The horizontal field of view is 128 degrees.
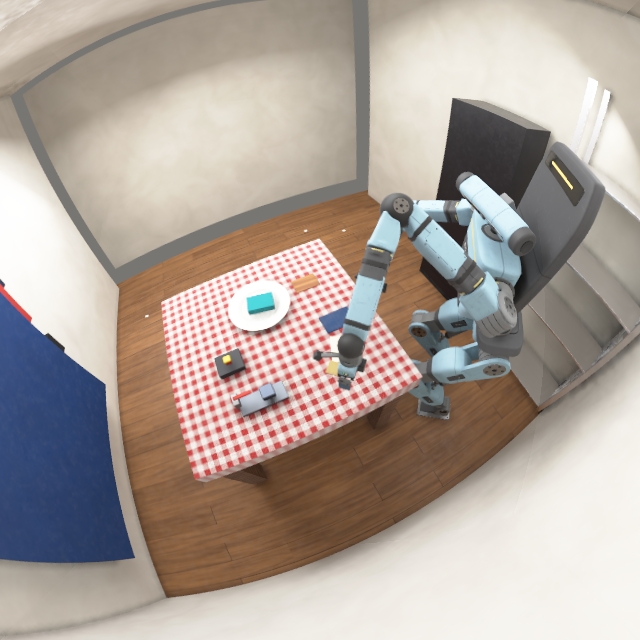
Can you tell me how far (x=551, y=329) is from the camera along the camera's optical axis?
4.382ft

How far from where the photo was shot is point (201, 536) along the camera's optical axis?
4.376 ft

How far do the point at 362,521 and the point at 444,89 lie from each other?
3001 mm

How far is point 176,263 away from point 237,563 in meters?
2.833

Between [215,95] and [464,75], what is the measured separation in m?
2.236

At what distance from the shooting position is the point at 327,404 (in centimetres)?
107.6

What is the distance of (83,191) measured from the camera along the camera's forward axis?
2068 mm

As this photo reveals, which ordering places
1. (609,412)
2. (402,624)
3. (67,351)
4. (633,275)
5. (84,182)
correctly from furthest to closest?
(84,182)
(67,351)
(633,275)
(609,412)
(402,624)

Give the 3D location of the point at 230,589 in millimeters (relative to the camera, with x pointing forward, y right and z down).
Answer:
(1076, -518, 1559)

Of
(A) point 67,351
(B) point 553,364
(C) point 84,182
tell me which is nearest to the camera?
(A) point 67,351

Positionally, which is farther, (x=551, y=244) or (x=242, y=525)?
(x=242, y=525)

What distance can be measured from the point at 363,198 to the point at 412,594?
11.738ft

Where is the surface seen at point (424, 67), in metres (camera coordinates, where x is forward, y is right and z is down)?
(1.533, 0.826, -1.995)

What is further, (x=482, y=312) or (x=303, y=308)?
(x=303, y=308)

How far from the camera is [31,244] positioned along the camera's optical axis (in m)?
1.234

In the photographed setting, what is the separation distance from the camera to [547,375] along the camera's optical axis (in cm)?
171.3

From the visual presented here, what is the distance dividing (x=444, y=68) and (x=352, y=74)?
148.1 centimetres

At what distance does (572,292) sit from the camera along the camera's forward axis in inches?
52.93

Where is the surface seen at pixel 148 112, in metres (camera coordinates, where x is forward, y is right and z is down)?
(1.886, -1.643, -1.988)

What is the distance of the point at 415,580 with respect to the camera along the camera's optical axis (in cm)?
47.6

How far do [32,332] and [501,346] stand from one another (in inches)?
91.00

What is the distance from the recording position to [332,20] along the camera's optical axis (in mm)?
1800

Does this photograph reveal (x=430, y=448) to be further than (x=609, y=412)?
Yes
